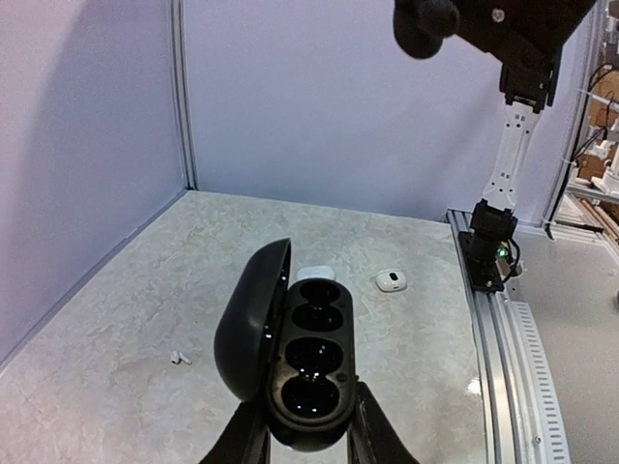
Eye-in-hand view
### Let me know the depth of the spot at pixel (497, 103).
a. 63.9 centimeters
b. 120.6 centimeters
a.

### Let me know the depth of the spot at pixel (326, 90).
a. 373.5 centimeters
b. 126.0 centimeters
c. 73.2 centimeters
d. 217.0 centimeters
c.

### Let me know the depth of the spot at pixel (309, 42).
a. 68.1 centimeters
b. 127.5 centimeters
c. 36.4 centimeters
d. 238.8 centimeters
a.

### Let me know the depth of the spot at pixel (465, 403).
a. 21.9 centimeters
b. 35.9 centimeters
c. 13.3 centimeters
b.

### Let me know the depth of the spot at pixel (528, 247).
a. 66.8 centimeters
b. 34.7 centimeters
a.

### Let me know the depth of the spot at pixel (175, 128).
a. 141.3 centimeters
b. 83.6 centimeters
b.

